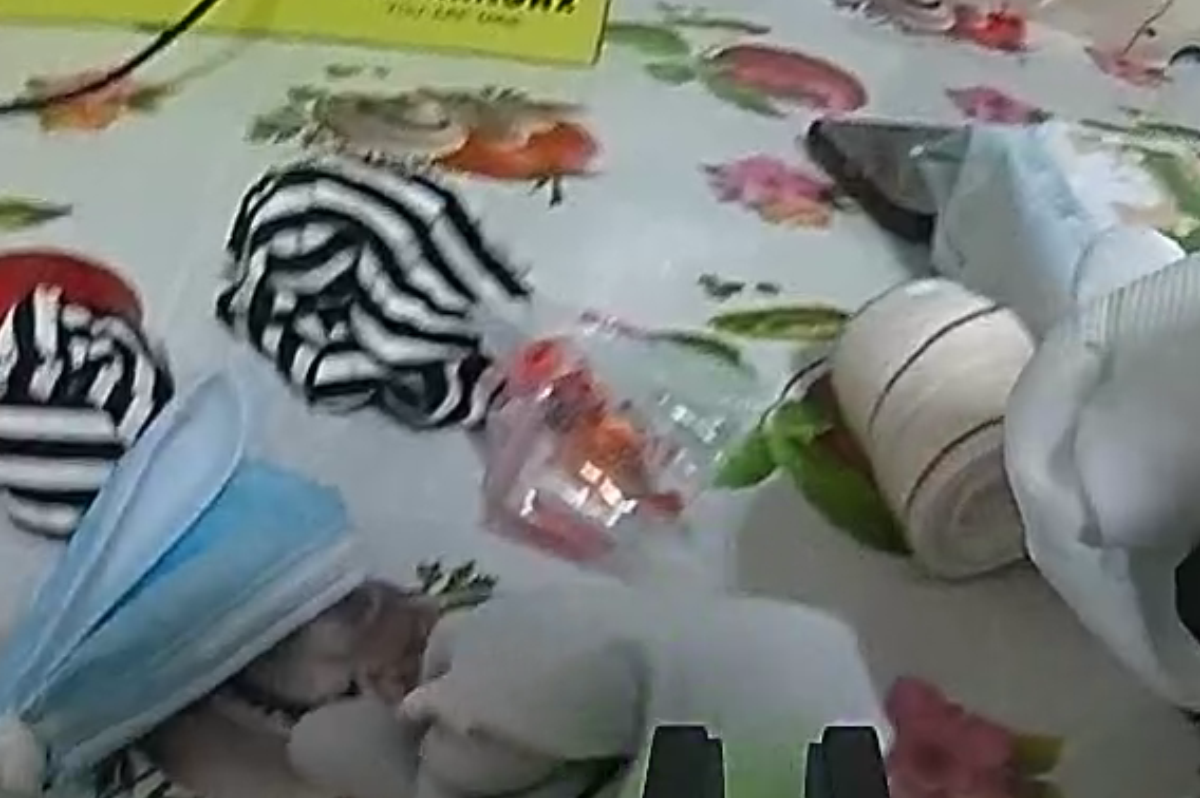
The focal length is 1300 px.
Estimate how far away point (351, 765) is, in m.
0.198
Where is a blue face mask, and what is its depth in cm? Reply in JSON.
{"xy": [210, 549], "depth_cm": 22.2}
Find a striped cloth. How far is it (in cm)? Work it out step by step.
Position in the image: (362, 283)
Edges: (350, 410), (398, 170)
Size in pixels = √((398 − 350)² + (410 − 170)²) = 245 px
Real size ≈ 5.7 cm
Depth = focal length × real size ÷ size in pixels = 1300 × 5.7 ÷ 245 = 30.2 cm
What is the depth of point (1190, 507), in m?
0.178
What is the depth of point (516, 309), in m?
0.298
